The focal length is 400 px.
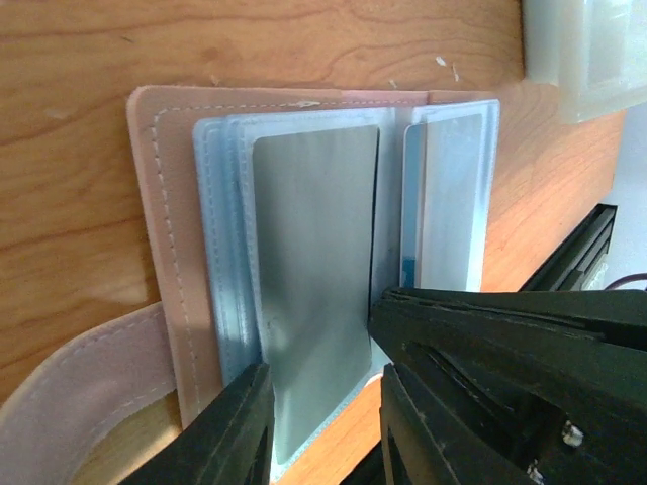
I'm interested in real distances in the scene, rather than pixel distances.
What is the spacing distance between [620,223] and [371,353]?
585mm

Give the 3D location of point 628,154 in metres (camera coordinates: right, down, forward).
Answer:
(0.411, -0.120, 0.522)

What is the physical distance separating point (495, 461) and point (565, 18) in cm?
18.3

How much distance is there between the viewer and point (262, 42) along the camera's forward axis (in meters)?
0.090

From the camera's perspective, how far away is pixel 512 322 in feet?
0.356

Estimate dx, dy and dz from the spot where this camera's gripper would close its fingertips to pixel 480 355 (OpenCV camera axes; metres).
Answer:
(0.042, -0.005, 0.011)

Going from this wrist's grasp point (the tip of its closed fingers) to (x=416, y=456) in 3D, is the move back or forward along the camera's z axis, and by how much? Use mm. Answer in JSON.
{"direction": "back", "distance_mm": 25}

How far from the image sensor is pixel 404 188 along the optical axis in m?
0.136

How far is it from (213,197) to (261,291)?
0.025 metres

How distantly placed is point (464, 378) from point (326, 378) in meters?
0.047

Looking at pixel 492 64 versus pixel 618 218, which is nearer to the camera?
pixel 492 64

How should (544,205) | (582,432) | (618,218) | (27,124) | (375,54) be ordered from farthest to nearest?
(618,218), (544,205), (375,54), (582,432), (27,124)

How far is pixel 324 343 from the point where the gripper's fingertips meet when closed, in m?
0.024

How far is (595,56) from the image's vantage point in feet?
0.554

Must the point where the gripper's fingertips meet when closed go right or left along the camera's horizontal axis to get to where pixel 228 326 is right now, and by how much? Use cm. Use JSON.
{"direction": "left", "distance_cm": 2.2}

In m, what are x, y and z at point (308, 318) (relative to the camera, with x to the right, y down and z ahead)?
(-0.003, 0.021, 0.110)

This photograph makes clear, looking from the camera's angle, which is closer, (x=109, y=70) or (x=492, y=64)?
(x=109, y=70)

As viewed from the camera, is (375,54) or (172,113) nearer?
(172,113)

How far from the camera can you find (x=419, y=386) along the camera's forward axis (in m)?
0.078

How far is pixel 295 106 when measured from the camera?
0.101 metres

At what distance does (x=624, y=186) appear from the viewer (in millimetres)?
538

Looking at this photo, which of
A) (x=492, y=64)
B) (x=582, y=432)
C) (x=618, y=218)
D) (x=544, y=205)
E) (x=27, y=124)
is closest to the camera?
(x=27, y=124)

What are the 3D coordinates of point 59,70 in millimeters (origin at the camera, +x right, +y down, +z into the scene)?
(-43, -28, 64)

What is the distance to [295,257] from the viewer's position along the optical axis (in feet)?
0.330

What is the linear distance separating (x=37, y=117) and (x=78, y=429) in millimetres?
57

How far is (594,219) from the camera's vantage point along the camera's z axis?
497mm

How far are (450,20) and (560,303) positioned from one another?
0.358 feet
